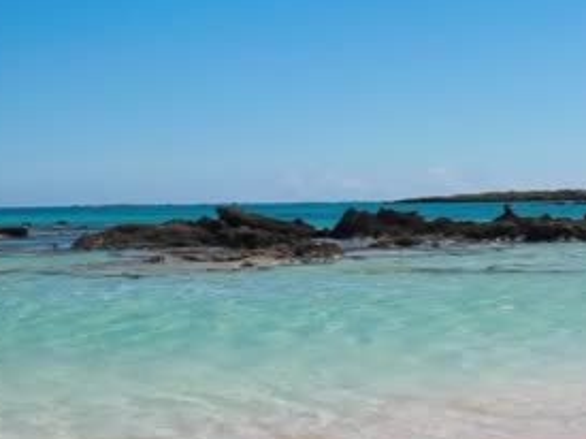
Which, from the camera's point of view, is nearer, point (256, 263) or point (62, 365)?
point (62, 365)

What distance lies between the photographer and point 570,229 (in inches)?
1782

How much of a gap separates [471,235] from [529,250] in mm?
7944

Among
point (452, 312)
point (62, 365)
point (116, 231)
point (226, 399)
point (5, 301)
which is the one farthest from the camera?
point (116, 231)

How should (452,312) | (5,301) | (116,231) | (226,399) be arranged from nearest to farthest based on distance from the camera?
(226,399) → (452,312) → (5,301) → (116,231)

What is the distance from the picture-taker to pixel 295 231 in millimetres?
44141

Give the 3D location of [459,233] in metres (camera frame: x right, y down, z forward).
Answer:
(7.70, 0.66, 46.47)

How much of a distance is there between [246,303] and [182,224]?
26004mm

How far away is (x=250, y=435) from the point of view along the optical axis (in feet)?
29.7

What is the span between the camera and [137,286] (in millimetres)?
24596

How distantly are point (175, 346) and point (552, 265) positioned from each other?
1784cm

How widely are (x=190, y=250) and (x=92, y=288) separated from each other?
1525 cm

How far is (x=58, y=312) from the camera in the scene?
19452 millimetres

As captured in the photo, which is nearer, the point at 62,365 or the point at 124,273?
the point at 62,365

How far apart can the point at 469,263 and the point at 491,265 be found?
3.62ft

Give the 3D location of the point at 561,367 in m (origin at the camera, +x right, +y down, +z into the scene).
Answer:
(3.17, 1.76, 11.76)

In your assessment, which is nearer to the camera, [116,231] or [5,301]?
[5,301]

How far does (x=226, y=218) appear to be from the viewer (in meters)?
43.9

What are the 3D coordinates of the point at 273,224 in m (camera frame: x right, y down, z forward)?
(-0.79, 0.23, 44.05)

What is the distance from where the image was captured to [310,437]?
8884 mm

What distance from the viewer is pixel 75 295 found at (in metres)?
22.8

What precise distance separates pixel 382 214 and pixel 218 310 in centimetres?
3182

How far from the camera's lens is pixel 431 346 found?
13.7 m
